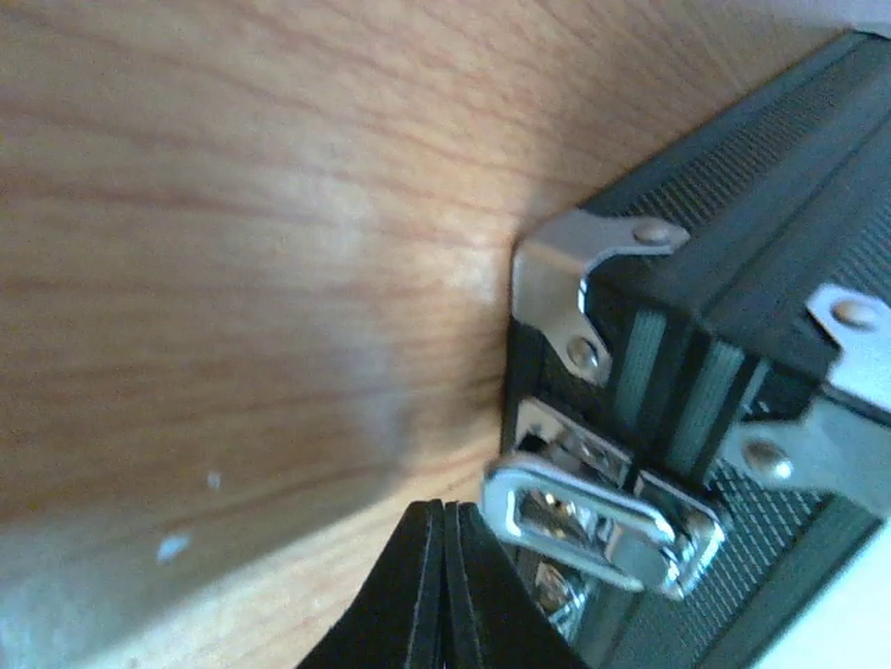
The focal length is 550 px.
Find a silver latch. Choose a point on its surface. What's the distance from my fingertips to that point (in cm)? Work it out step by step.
Where the fingertips would meet: pixel (444, 533), depth ≈ 9.5 cm
Silver latch: pixel (571, 502), depth ≈ 9.3 cm
Forward = object depth − fingertip depth = 9.3 − 9.5 = -0.2 cm
Right of the fingertips ≈ 2.2 cm
Down from the fingertips ≈ -0.6 cm
Straight-line distance = √(forward² + right² + down²) = √((-0.2)² + 2.2² + (-0.6)²) = 2.3 cm
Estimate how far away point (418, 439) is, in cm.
9.9
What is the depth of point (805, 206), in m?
0.10
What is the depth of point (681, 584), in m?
0.09
